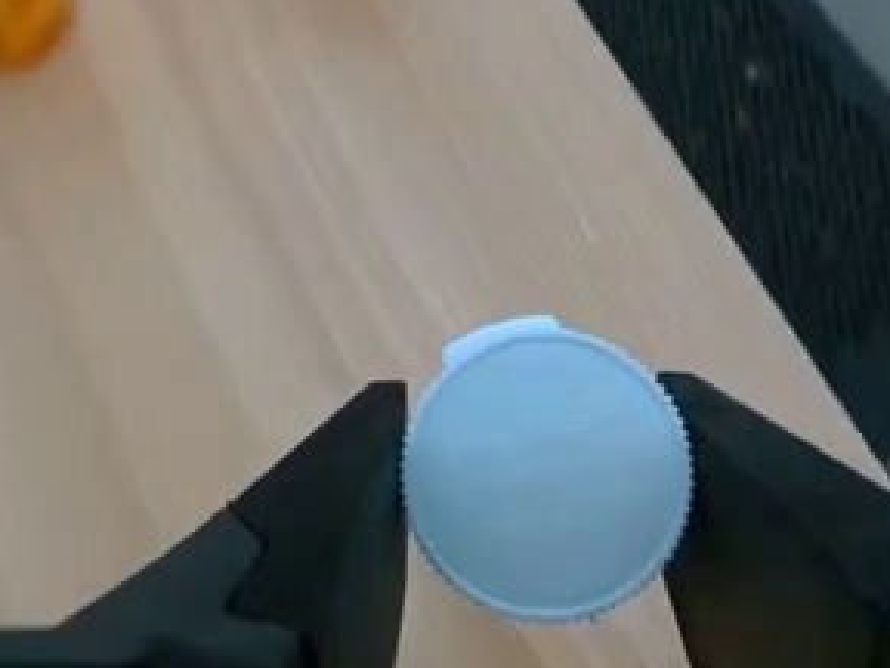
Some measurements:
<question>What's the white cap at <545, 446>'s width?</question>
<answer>0.026 m wide.</answer>
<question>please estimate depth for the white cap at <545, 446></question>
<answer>Close to 0.091 m.</answer>
